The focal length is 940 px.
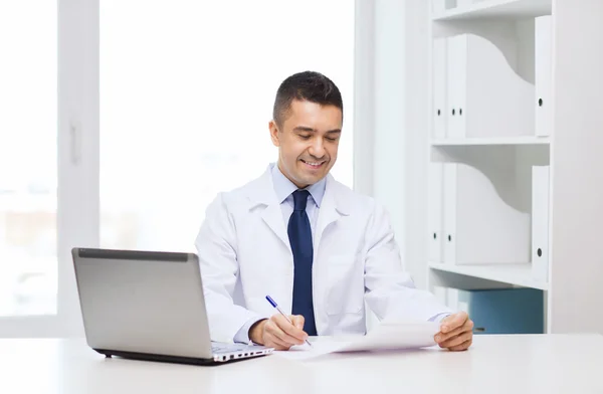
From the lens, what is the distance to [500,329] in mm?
3051

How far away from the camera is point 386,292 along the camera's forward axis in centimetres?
231

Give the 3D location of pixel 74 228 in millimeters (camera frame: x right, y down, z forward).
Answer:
(-806, 113, 3348)

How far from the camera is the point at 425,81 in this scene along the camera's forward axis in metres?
3.52

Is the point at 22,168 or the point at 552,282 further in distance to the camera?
the point at 22,168

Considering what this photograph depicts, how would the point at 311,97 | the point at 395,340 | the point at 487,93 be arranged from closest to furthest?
the point at 395,340, the point at 311,97, the point at 487,93

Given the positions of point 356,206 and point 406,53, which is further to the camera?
point 406,53

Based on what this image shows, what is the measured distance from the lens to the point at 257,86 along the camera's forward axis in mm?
3584

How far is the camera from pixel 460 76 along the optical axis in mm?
3049

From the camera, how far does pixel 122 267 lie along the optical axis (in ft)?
5.70

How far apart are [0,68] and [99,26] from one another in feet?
1.24

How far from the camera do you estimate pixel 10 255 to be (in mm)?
3330

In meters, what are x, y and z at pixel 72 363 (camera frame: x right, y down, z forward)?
(-0.43, 0.32, 1.78)

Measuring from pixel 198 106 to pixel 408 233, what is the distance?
3.00ft

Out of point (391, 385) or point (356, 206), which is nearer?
point (391, 385)

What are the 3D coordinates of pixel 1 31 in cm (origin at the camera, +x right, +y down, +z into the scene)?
(-106, -58, 332)

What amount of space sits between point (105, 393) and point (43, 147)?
1978 millimetres

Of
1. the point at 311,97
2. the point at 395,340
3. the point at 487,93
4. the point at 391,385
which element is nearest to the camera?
the point at 391,385

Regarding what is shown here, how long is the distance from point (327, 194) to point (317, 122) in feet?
0.68

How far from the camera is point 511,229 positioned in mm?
3162

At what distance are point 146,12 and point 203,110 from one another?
1.35 feet

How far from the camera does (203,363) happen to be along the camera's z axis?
1.72m

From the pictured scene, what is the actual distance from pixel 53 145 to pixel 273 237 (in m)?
1.32
